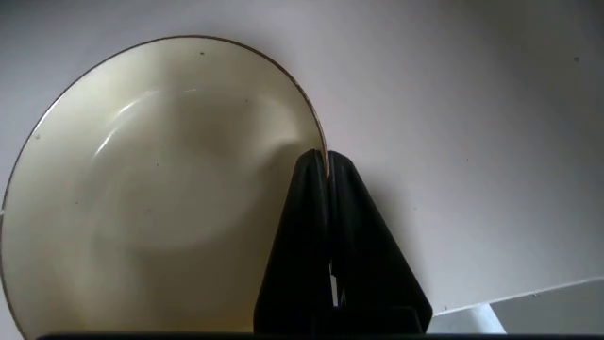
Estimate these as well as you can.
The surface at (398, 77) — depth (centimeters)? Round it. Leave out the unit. 17
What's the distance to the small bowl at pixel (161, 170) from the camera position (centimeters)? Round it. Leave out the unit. 17
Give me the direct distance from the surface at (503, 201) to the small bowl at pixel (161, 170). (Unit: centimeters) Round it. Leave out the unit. 18
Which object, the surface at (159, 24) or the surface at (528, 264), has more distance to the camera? surface at (159, 24)
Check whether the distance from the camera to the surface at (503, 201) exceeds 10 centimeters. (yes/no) Yes.
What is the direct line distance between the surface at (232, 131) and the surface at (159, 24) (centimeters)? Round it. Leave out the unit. 12
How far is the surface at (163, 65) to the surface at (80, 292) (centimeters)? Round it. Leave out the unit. 12
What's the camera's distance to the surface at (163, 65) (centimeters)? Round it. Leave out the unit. 17
